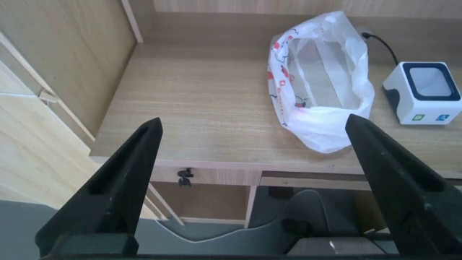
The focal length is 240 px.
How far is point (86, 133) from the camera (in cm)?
47.5
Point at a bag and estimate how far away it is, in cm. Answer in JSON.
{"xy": [321, 89], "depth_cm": 52.3}
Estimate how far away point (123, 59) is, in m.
0.566
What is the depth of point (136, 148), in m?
0.103
